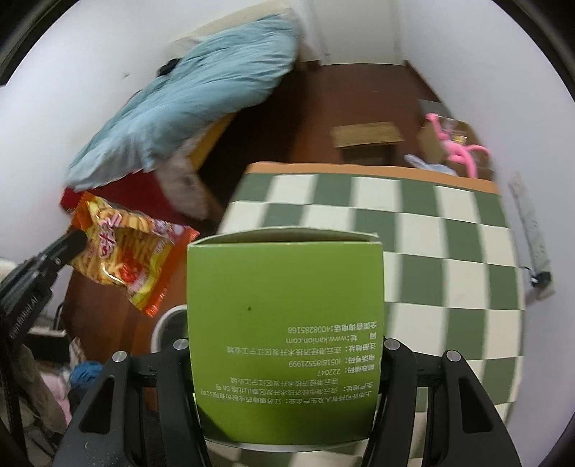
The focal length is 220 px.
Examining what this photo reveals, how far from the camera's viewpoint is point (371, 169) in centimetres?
39.1

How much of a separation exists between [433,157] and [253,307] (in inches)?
39.46

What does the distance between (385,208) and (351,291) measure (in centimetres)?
32.8

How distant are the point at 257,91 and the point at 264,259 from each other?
100.3cm

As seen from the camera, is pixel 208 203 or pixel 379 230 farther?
pixel 208 203

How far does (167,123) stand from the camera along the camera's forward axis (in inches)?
20.45

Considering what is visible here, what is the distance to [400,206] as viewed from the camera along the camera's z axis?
339 mm

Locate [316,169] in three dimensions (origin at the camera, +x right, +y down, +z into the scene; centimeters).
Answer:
(6.0, -14.8, 42.3)

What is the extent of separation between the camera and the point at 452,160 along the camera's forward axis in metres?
0.64

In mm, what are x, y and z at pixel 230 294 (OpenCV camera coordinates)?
(-16, 15, 62)

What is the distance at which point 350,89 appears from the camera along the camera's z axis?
137.4 centimetres

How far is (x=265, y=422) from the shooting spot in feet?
0.17

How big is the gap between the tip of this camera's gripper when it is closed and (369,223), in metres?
0.26

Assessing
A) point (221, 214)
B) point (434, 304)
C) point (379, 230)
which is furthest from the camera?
point (221, 214)

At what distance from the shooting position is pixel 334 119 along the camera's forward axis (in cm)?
119.8

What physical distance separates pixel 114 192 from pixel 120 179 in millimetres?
159

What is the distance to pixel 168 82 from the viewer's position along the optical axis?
1230mm

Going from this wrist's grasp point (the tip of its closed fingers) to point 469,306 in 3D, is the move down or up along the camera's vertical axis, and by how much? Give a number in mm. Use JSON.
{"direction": "down", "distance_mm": 56}

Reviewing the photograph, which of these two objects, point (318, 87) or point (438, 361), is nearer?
point (438, 361)

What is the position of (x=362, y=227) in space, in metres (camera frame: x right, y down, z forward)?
(0.120, -0.025, 0.339)

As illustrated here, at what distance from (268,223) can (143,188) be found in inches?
26.43

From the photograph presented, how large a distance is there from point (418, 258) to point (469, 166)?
2.095 feet

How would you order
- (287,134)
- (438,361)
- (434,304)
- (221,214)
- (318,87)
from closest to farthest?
1. (438,361)
2. (434,304)
3. (221,214)
4. (287,134)
5. (318,87)

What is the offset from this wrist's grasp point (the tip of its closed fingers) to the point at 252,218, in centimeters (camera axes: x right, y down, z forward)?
(-6.3, -8.2, 27.5)

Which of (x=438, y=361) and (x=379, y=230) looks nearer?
(x=438, y=361)

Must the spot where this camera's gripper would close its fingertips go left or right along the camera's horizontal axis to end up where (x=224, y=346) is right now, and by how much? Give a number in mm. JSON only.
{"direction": "left", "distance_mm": 19}

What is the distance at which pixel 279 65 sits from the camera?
0.99 m
